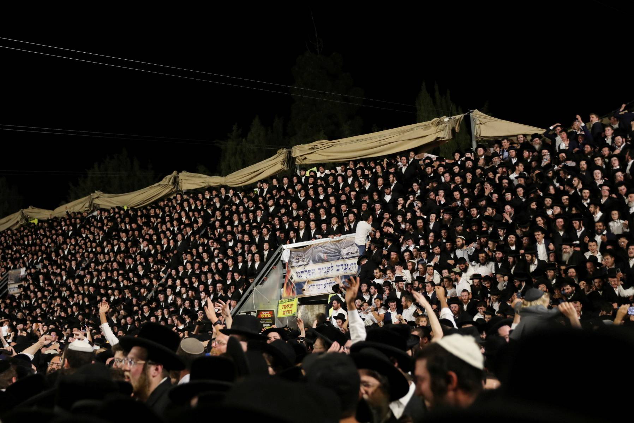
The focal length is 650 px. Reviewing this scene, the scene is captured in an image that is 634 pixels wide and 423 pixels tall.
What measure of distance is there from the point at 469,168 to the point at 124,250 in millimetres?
13311

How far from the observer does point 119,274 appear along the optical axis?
843 inches

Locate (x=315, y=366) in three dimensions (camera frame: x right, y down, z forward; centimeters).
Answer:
(-1, 64, 268)

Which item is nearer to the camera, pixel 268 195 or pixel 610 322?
pixel 610 322

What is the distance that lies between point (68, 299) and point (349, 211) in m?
11.9

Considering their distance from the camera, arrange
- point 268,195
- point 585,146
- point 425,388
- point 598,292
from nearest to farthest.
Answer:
point 425,388, point 598,292, point 585,146, point 268,195

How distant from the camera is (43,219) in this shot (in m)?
28.8

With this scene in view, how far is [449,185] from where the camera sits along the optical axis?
14.1m

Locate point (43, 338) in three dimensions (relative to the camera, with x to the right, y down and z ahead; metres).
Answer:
(-3.43, 1.60, 8.19)

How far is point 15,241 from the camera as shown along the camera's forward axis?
94.2 feet

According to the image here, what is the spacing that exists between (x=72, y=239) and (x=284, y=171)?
33.9ft

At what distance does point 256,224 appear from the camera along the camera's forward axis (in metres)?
18.2

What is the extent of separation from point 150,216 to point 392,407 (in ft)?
67.8

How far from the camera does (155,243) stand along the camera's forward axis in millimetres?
21594

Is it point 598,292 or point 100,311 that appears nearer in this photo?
point 100,311

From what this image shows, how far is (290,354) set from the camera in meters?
4.64

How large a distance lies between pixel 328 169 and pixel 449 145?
14.1 m

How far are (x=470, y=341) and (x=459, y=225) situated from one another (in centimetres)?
1014

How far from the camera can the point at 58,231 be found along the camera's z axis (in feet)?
88.1

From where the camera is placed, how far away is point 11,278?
2675 centimetres

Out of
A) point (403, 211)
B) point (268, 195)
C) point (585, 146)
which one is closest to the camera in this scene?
point (585, 146)

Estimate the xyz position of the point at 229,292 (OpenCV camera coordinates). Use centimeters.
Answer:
(-227, 211, 1695)

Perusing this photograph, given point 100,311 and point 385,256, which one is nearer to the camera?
point 100,311
